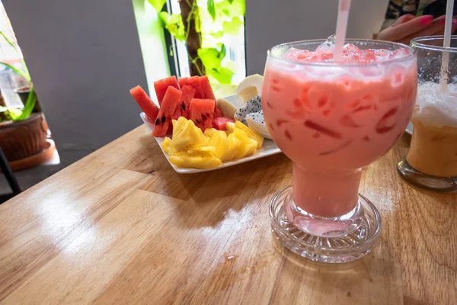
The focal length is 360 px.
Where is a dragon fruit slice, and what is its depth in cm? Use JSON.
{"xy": [258, 123], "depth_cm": 46.1}
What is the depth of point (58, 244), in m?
0.333
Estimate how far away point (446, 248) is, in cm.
31.2
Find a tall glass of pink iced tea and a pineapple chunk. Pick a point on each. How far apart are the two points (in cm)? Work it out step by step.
Tall glass of pink iced tea: pixel (333, 138), depth: about 28.5 cm
Pineapple chunk: pixel (195, 161), depth: about 39.9 cm
Gap in the image plane: about 12.1 cm
Depth gap = 39.9 - 28.5 = 11.4 cm
Total distance = sqrt(gap in the image plane^2 + depth gap^2) = sqrt(12.1^2 + 11.4^2) = 16.6 cm
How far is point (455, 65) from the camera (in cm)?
35.3
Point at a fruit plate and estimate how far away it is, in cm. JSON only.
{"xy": [258, 155], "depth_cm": 43.2}
